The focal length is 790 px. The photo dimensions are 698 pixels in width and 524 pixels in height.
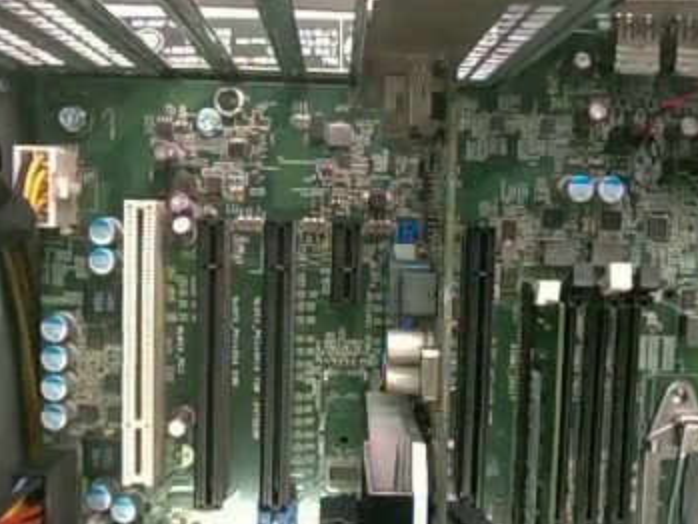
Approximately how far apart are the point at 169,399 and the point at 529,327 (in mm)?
115

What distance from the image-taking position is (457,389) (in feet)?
0.814

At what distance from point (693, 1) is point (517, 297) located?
98 mm

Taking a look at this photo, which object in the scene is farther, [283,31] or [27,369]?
[27,369]

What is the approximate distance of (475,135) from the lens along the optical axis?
246 millimetres

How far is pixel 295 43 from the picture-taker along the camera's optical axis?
0.199 meters

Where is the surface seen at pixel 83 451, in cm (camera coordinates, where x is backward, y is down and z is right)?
(-24.5, 5.9, -8.3)

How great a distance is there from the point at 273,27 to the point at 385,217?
81 millimetres

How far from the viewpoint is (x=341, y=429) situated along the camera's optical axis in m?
0.249

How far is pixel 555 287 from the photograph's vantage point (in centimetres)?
22.8

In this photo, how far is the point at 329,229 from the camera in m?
0.247

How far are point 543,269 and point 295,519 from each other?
112 mm

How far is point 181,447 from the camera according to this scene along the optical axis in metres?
0.247

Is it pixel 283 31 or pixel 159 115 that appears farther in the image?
pixel 159 115

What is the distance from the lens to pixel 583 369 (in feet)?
0.815

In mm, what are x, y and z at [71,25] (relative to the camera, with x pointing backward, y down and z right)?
(-182, -54, -64)

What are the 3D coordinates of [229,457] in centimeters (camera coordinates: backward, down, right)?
(-24.8, 6.2, -3.8)

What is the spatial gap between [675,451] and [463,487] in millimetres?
70

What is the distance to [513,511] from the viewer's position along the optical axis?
0.822 ft

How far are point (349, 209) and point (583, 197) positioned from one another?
72 mm
